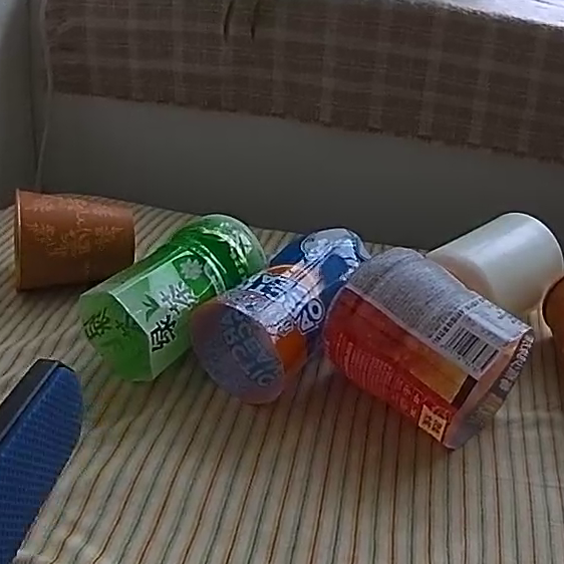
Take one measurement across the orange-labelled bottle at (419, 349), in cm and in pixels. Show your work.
Actual span ≈ 7.6 cm
Edges: (383, 403), (464, 283)
Apparent span = sqrt((464 - 383)^2 + (403 - 283)^2) = 145 px
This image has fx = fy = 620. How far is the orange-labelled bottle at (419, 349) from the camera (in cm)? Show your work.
Depth = focal length * actual span / apparent span = 620 * 7.6 / 145 = 32.5 cm
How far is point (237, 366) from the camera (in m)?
0.33
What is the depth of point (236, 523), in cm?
25.9
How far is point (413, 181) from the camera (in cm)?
59.3
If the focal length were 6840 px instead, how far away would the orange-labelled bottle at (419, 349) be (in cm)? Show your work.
Depth = focal length * actual span / apparent span = 6840 * 7.6 / 145 = 358.5 cm
